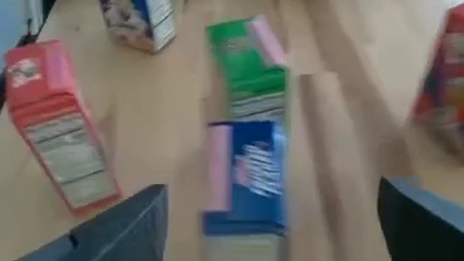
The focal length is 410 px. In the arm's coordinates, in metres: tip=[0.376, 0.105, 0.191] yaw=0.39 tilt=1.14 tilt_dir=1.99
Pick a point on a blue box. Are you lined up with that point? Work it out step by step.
Blue box: at (249, 206)
Spot straight below the gripper: below the picture
Error right in the picture ≈ -0.010 m
Error up in the picture ≈ 0.047 m
Picture right, in the arm's axes = (cos(yaw), sin(yaw)) = (cos(0.39), sin(0.39)) = (0.925, 0.380)
Picture up, in the arm's axes = (-sin(yaw), cos(yaw)) = (-0.380, 0.925)
Move = error right * picture right + error up * picture up = -0.010 * (0.925, 0.380) + 0.047 * (-0.380, 0.925) = (-0.027, 0.040) m
Goal = tip + move = (0.376, 0.105) + (-0.027, 0.040) = (0.349, 0.145) m
Length of the move = sqrt((-0.027)^2 + 0.040^2) = 0.048 m
Lined up (within 0.02 m)? 0.048 >= 0.02, so no
